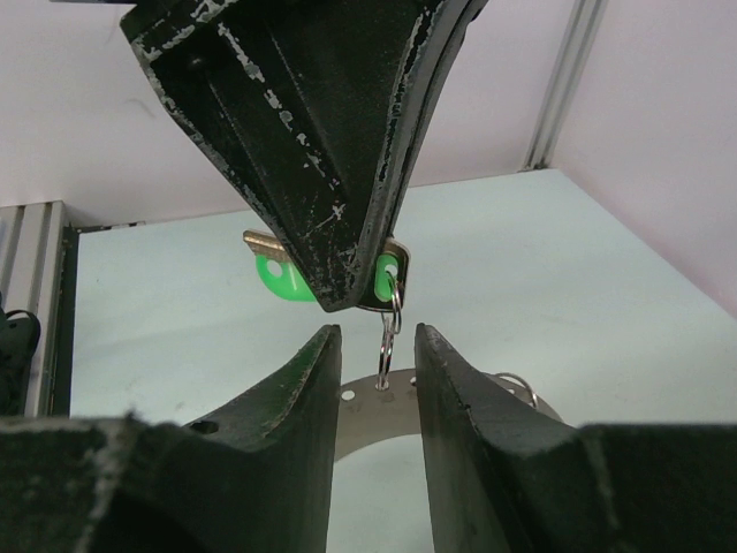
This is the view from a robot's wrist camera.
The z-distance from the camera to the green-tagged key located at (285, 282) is 15.2 centimeters.
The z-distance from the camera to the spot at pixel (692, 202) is 60.8 centimeters.
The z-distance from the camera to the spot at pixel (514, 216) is 69.8 centimeters.
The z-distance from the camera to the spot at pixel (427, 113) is 12.3 centimeters.
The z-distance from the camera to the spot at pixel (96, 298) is 52.0 centimeters.
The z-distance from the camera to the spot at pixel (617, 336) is 53.9 centimeters.
